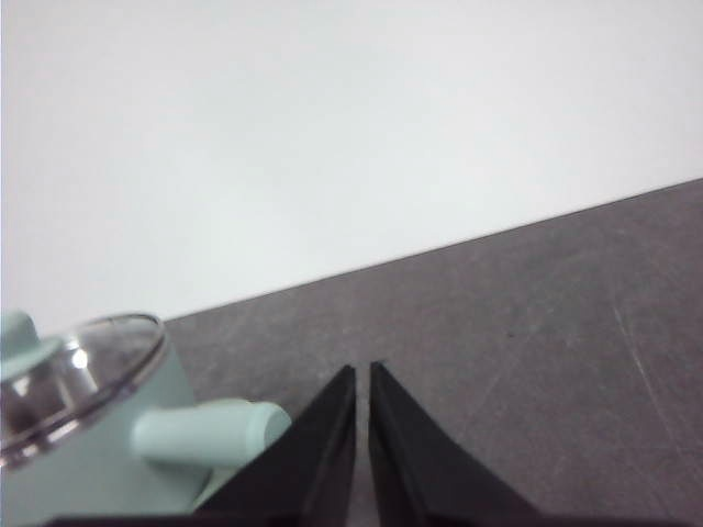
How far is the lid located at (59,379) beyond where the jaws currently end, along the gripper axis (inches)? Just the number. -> 5.9
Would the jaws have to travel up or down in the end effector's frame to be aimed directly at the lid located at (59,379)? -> down
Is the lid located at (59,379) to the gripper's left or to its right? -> left
